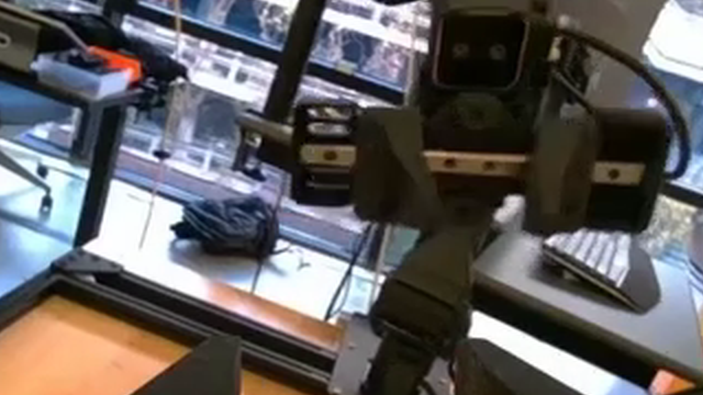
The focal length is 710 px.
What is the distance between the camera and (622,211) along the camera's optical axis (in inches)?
14.85

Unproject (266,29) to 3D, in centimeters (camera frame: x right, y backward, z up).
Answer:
(-41.7, -346.1, 80.5)

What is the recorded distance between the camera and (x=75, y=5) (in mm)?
3471

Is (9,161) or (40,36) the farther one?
(9,161)

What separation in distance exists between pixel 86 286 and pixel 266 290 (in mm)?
2217

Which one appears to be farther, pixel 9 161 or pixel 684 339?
pixel 9 161

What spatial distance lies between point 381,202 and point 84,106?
1.78 m

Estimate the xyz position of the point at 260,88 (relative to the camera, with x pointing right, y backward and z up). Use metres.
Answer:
(-0.456, -3.507, 0.529)

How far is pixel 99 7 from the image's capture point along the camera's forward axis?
11.360 feet

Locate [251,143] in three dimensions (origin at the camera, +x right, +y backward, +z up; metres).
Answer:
(-0.175, -1.225, 0.091)

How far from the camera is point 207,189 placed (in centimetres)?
362.0

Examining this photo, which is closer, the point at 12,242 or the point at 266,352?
the point at 266,352

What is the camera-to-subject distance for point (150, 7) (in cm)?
348.4

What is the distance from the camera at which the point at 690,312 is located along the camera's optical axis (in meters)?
1.28

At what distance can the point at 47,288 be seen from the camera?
71.4 cm

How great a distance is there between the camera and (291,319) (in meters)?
0.85

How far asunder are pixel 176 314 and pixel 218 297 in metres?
0.07

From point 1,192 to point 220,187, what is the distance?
1.06 metres

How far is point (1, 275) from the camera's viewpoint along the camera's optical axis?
243.0 centimetres

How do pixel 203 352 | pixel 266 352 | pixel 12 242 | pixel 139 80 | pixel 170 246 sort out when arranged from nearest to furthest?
pixel 203 352
pixel 266 352
pixel 139 80
pixel 12 242
pixel 170 246

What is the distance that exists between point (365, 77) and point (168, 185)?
1.13 meters

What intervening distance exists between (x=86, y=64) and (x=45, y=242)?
1074mm

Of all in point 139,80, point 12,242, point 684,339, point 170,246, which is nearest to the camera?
point 684,339
